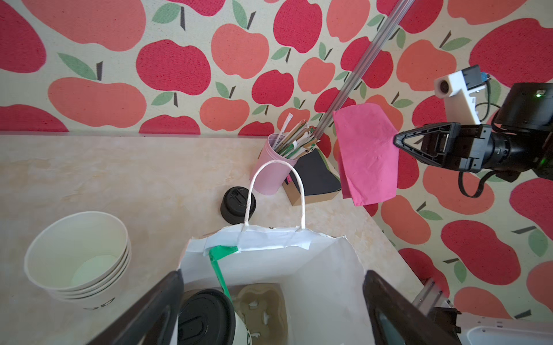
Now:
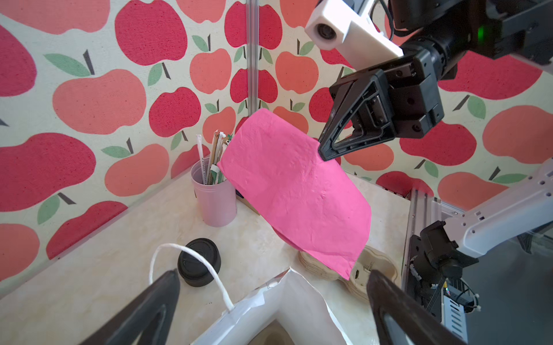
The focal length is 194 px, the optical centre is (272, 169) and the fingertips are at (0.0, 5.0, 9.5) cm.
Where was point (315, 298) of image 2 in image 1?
[352, 269]
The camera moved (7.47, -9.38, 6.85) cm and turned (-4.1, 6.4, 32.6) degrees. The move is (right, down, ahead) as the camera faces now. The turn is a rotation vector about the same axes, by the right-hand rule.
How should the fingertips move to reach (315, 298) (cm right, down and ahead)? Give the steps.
Match in image 1: (352, 269)
Lens distortion: small
Corrected for the turn = (352, 269) rotated by (4.1, -6.4, -32.6) degrees = (361, 200)
Parallax in y = 200 - 298 = -98 px
Pixels from centre = 200 - 169 = 31 px
Depth = (focal length * move down - pixels from centre * move ahead) / parallax = (194 * (-9.38) - 31 * 6.85) / (-98) = (-1819.72 - 212.35) / (-98) = -2032.07 / (-98) = 20.7 cm
Right of the camera ~ 4.6 cm
Down from the camera ~ 13.0 cm
Offset = (right, down, depth) - fingertips = (4.6, 13.0, 20.7) - (0.0, 5.0, 9.5) = (4.6, 8.0, 11.2) cm
Is that point where the fingertips would close? no
